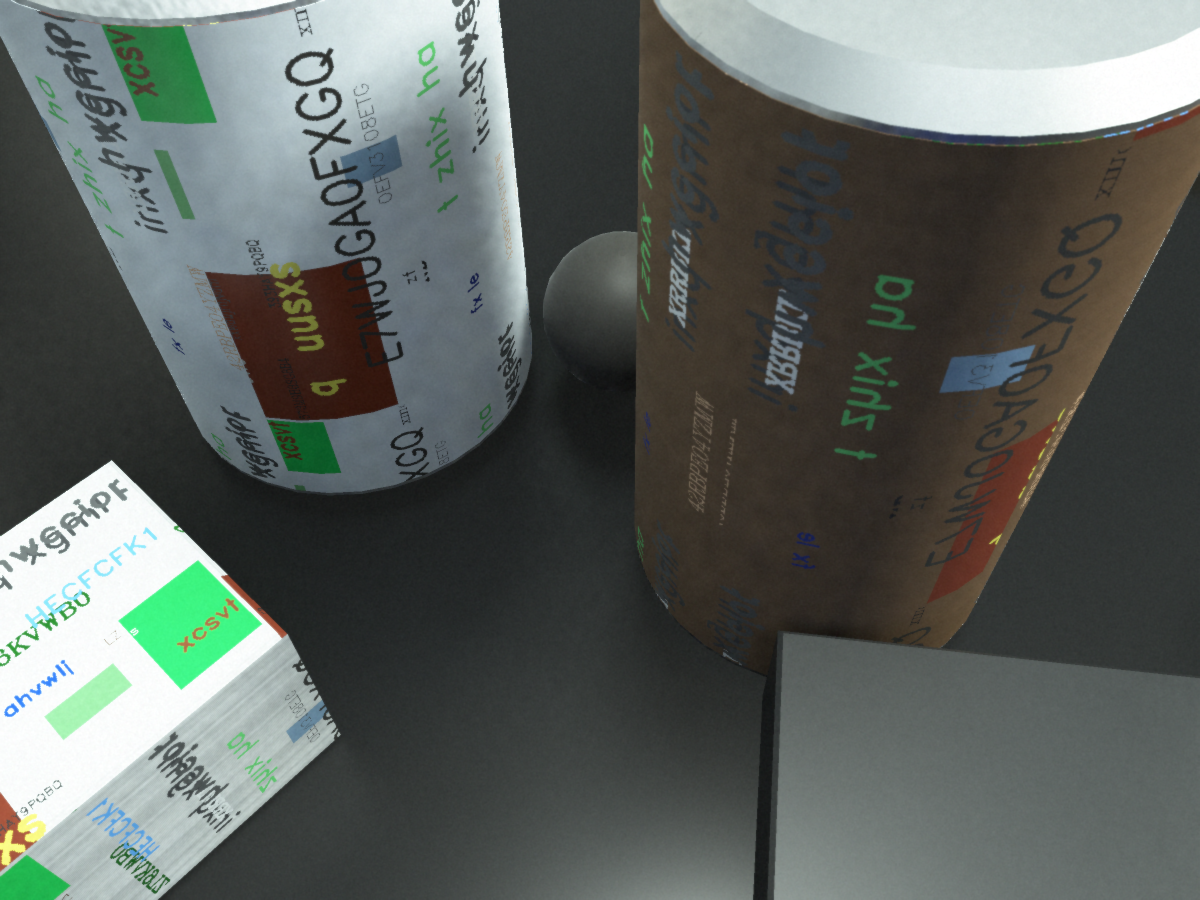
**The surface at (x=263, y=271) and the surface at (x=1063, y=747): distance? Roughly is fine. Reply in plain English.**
The estimated distance from the surface at (x=1063, y=747) to the surface at (x=263, y=271) is 14 cm.

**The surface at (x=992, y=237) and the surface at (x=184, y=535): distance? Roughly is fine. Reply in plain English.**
The estimated distance from the surface at (x=184, y=535) to the surface at (x=992, y=237) is 12 cm.

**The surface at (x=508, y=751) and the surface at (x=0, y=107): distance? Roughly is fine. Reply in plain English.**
The estimated distance from the surface at (x=0, y=107) to the surface at (x=508, y=751) is 24 cm.

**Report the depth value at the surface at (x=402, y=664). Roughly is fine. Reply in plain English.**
Seen from the camera, the surface at (x=402, y=664) lies at a depth of 20 cm.

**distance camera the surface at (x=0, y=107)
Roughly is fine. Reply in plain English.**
The z-distance from the camera to the surface at (x=0, y=107) is 30 cm.

